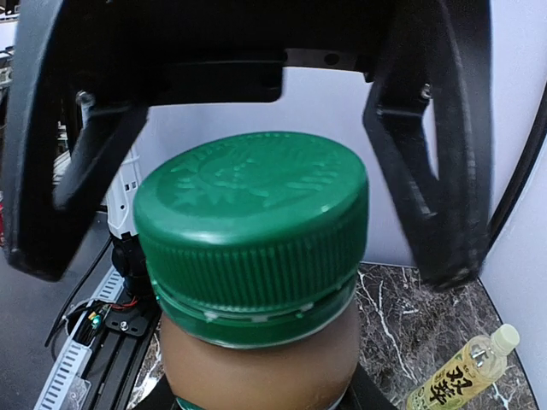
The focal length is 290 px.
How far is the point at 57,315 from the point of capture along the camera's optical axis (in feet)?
1.25

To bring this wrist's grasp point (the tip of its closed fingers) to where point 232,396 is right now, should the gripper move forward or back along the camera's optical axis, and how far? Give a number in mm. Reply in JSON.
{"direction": "back", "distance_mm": 38}

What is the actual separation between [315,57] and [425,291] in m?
0.61

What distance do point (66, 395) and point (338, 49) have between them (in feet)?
1.55

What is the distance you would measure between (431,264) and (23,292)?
60.7 centimetres

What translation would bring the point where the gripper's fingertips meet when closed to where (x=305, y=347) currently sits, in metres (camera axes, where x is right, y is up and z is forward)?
(0.008, 0.022, -0.037)

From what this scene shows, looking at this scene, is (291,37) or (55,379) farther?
(55,379)

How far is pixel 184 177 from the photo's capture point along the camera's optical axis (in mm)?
60

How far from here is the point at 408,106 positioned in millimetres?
82

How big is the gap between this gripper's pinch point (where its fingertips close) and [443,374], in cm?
32.1

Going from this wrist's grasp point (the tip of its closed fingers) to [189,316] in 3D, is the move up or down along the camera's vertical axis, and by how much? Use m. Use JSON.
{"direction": "up", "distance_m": 0.030}

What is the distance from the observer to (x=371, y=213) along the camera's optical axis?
59.5 centimetres

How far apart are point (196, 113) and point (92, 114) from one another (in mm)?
472

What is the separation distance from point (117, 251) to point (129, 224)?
0.183 feet

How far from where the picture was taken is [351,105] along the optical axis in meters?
0.48

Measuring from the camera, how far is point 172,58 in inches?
3.45

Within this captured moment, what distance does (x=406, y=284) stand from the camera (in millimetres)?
562

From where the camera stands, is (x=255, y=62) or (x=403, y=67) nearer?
(x=403, y=67)

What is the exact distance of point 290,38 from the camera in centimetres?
8.3

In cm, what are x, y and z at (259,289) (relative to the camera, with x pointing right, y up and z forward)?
(-0.1, -1.4, 4.8)

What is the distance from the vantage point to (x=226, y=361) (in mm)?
56

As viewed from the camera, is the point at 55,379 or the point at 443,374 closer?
the point at 443,374

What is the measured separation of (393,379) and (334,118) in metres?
0.46

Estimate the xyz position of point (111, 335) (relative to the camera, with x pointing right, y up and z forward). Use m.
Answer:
(-0.239, -0.201, 0.382)

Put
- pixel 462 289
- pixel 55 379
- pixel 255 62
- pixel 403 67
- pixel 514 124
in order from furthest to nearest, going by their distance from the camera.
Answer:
1. pixel 462 289
2. pixel 514 124
3. pixel 55 379
4. pixel 255 62
5. pixel 403 67

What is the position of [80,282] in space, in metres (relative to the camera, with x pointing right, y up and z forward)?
(-0.337, -0.140, 0.450)

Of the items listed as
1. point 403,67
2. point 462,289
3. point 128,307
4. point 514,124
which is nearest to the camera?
point 403,67
